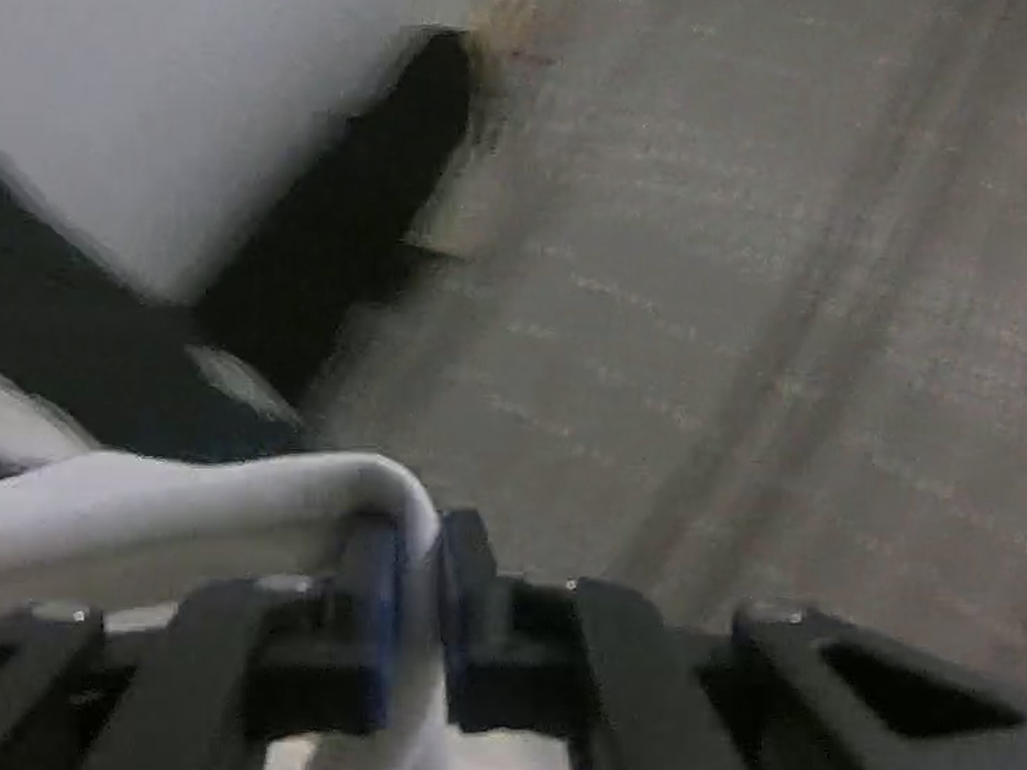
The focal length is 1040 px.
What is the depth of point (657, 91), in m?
2.459
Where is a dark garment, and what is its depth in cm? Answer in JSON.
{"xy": [325, 248], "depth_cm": 238.7}
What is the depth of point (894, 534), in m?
2.017
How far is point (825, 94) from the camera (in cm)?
231.4
